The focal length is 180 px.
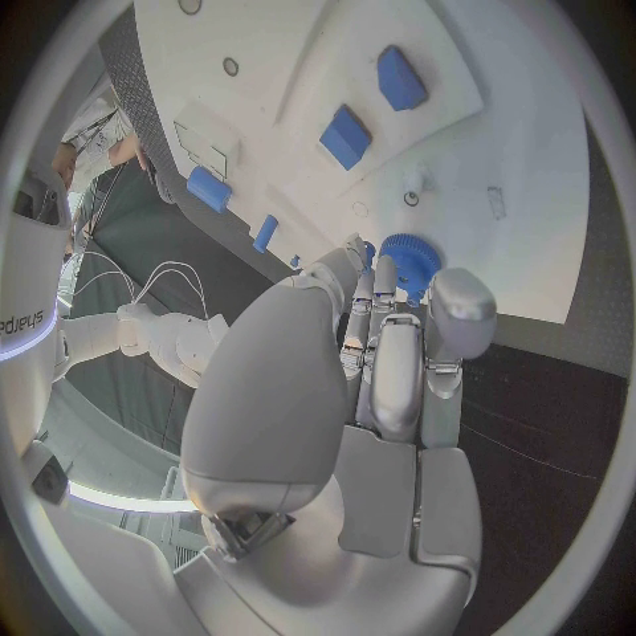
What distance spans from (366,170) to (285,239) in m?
0.178

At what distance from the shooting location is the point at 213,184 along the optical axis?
195 millimetres

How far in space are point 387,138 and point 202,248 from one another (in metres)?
1.181

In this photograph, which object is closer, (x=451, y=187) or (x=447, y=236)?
(x=451, y=187)

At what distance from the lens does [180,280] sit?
0.901 metres

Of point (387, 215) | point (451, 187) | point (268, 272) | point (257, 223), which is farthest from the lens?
point (268, 272)

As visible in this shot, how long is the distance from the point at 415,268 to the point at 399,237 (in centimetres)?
2.3

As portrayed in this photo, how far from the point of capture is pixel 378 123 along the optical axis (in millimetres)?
70

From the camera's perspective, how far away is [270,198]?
18.7cm

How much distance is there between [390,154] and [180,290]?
1.226 m

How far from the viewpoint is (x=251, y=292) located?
1.104 metres

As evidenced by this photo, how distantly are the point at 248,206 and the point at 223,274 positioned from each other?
930 mm

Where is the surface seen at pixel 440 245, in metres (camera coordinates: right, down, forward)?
(0.090, -0.045, 0.114)

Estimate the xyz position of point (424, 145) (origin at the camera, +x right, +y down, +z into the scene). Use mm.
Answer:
(52, -71, 66)

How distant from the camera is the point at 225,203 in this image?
0.224 m

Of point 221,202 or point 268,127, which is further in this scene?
point 221,202

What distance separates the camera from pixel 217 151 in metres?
0.121

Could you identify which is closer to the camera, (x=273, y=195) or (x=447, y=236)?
(x=447, y=236)

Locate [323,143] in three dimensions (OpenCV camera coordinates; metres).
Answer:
(0.002, -0.076, 0.079)

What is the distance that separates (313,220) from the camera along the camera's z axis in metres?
0.184

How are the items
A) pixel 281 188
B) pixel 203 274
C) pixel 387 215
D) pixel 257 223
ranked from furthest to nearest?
pixel 203 274 > pixel 257 223 > pixel 281 188 > pixel 387 215

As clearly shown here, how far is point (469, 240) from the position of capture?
0.093m
